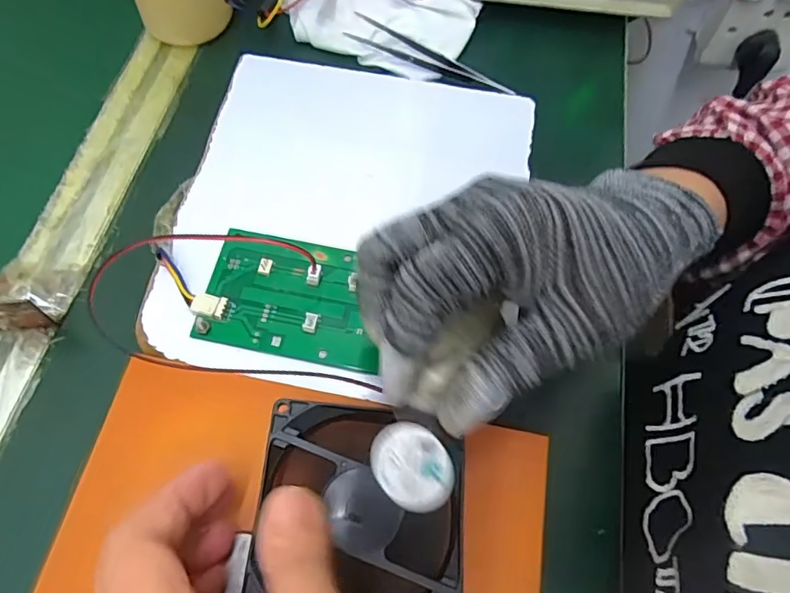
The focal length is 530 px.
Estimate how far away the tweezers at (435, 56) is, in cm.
36.0
